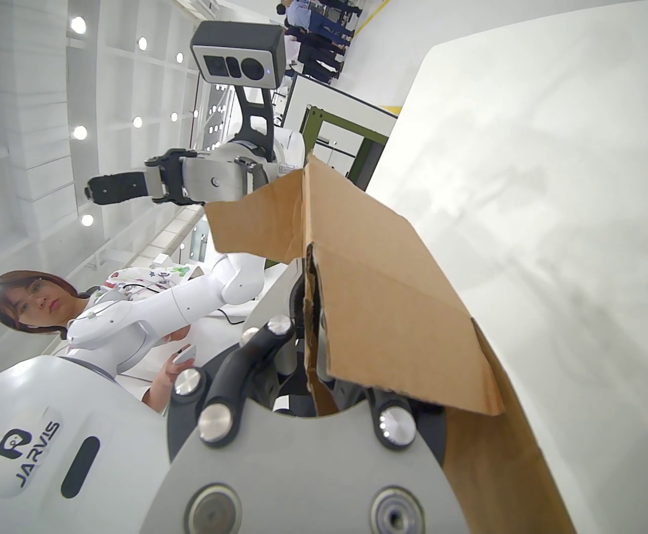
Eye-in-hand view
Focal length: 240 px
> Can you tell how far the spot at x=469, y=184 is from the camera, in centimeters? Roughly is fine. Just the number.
30
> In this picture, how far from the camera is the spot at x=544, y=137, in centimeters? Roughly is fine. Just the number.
22
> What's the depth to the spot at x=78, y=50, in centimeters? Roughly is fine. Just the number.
319
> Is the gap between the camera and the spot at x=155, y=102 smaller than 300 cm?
nope
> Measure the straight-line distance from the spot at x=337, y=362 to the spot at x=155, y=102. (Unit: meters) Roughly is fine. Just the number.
6.74
